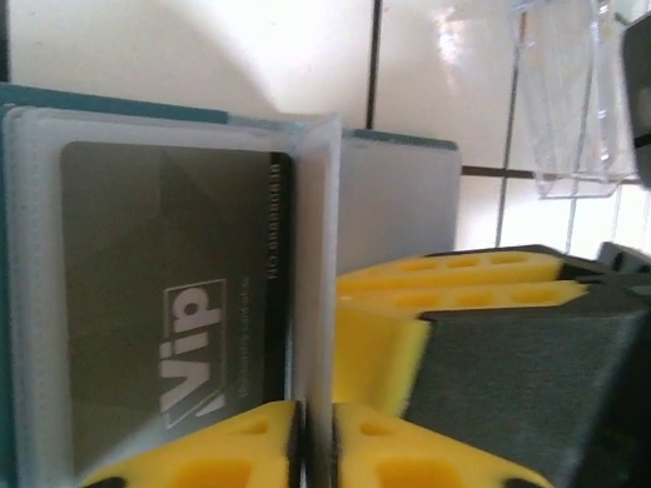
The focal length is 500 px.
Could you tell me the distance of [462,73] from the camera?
187 mm

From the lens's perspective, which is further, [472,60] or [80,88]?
[472,60]

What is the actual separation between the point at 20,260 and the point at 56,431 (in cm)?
3.1

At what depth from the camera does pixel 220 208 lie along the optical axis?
0.344 ft

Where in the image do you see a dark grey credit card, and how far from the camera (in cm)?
(173, 317), 9.9 cm

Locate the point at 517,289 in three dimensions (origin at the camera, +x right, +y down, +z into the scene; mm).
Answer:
(42, 10, 110)

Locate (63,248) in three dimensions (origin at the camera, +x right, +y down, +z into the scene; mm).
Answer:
(-44, 1, 82)

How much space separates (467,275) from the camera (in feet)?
0.417

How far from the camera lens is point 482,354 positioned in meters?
0.093

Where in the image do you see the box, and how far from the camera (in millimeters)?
(561, 79), 255 millimeters

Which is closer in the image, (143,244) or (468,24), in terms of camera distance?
(143,244)

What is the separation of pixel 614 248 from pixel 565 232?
6.36 inches

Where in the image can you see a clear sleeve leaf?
[317, 254]

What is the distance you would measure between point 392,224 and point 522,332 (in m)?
0.074

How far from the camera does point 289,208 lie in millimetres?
120

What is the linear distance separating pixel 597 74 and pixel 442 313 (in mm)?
265

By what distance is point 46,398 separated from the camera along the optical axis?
3.28 inches

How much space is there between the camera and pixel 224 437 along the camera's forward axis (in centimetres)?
7.5

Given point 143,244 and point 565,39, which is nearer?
point 143,244

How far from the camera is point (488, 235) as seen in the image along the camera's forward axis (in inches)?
8.77
